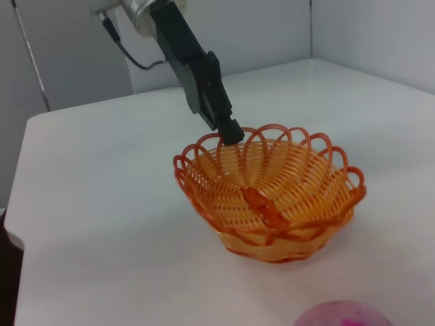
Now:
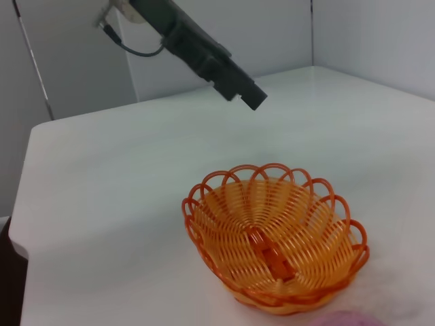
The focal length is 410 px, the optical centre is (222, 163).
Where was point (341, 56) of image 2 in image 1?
[340, 49]
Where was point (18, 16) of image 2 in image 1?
[14, 7]
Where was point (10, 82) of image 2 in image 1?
[6, 74]
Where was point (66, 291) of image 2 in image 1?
[61, 282]
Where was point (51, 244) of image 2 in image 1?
[47, 234]
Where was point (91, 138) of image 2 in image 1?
[88, 129]
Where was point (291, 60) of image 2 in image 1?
[289, 53]
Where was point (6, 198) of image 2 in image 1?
[2, 191]
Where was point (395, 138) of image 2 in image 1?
[395, 130]
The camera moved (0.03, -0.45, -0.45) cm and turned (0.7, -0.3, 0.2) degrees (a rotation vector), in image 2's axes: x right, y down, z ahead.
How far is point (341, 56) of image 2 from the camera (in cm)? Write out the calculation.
In image 1: (340, 49)
Lens distortion: small
With the camera's turn undone = (340, 49) rotated by (-0.7, 0.3, -0.2) degrees = (342, 54)
Shift in y = 54 − 56 = -2 px, too small to triangulate
Depth by eye ≈ 80.2 cm
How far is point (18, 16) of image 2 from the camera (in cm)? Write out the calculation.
In image 1: (14, 7)
Lens distortion: small
With the camera's turn undone = (14, 7) rotated by (-0.7, 0.3, -0.2) degrees = (17, 14)
Shift in y = 14 − 16 = -2 px, too small to triangulate
Depth by eye ≈ 102.0 cm
